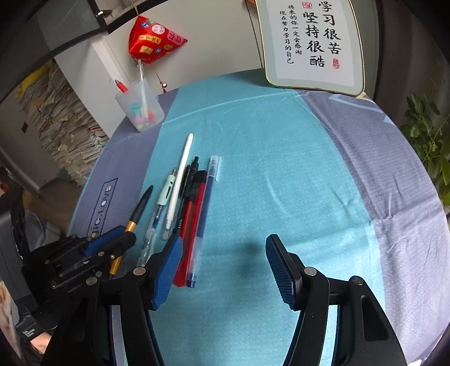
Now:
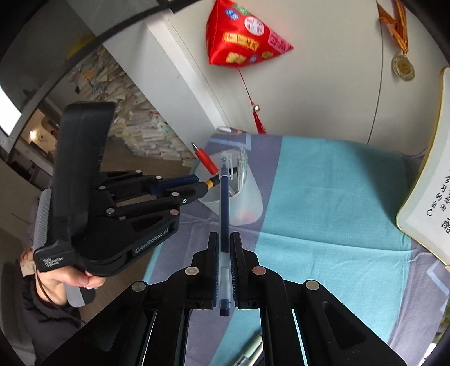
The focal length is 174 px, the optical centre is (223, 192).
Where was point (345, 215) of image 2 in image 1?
[224, 94]
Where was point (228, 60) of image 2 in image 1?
[141, 50]
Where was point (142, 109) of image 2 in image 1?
[82, 126]
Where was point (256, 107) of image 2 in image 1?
[164, 84]
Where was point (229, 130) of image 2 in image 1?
hidden
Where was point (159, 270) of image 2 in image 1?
[88, 188]
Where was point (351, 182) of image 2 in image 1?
[227, 84]
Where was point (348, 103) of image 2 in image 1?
[236, 67]
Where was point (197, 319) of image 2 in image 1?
[114, 201]
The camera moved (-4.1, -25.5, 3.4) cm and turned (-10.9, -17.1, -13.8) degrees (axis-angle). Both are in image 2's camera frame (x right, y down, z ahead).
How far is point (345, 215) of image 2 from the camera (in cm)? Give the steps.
Match in image 1: (224, 94)
Lens distortion: too large to triangulate
Depth ≈ 20.2 cm
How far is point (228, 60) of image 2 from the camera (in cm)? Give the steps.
Match in image 1: (141, 50)
Lens distortion: too large to triangulate
Depth ≈ 24.7 cm
